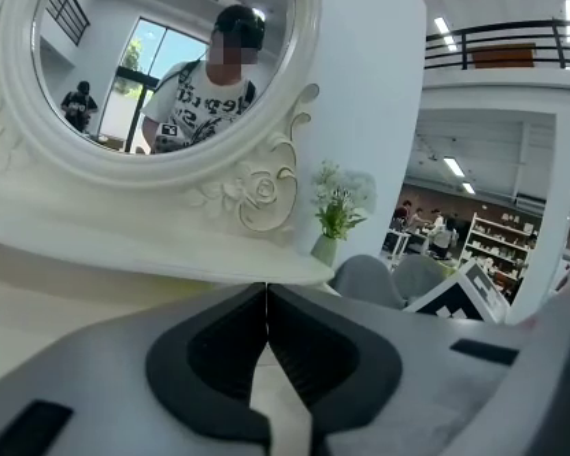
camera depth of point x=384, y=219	0.696 m
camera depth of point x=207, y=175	0.287 m
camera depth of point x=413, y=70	0.531 m
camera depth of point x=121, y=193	0.227 m
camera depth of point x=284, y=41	0.274 m
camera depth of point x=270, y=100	0.294 m
